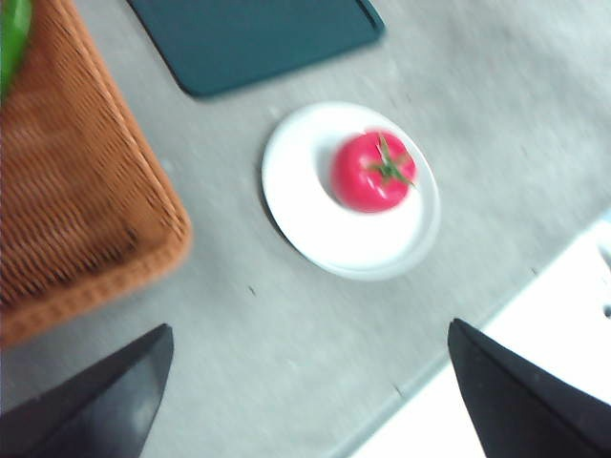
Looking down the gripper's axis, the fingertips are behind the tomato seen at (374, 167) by 28.9 cm.
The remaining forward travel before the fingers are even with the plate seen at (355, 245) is 28.8 cm.
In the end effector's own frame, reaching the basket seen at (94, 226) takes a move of 17.5 cm to the left, 4.8 cm down and 22.0 cm forward.
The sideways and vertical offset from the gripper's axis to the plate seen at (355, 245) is 4.1 cm to the right and 9.3 cm down.
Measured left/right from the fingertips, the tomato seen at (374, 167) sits 5.6 cm to the right.
